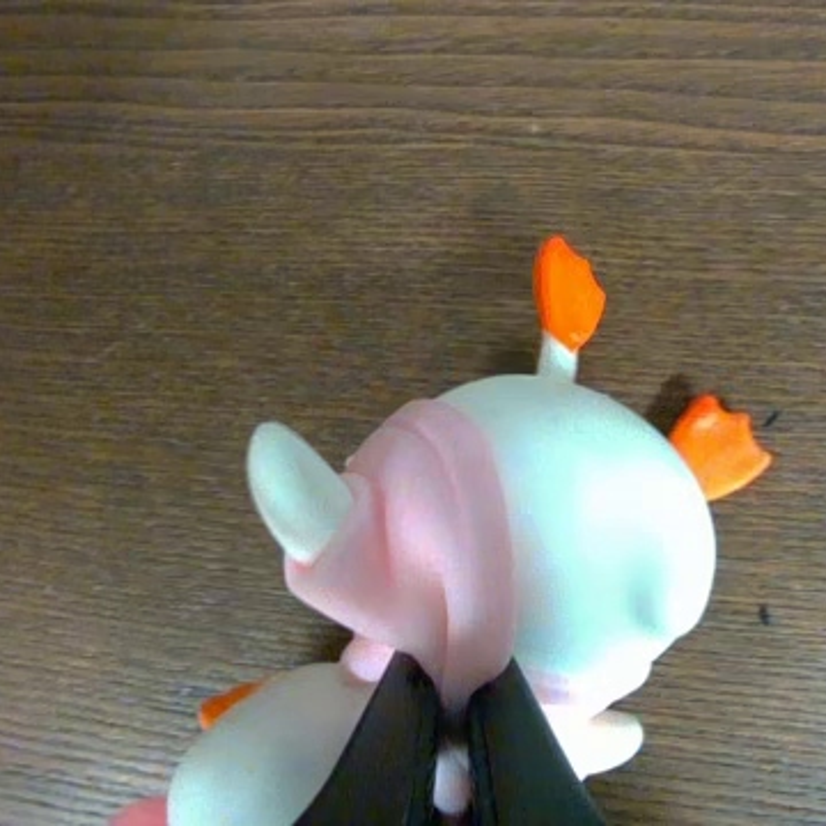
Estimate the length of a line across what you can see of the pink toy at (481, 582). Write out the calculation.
True span ≈ 5.9 cm
Edge pixels: (251, 481), (652, 657)
Span in pixels = √((652 − 251)² + (657 − 481)²) = 438 px
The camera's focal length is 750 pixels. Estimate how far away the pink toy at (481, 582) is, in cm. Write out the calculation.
Distance from the camera = focal length × true span / span in pixels = 750 × 5.9 / 438 = 10.1 cm
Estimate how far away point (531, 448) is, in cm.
10.0
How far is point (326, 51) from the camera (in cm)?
15.7
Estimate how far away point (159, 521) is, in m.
0.155
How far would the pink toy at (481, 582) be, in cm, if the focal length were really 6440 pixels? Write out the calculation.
Distance from the camera = focal length × true span / span in pixels = 6440 × 5.9 / 438 = 86.7 cm
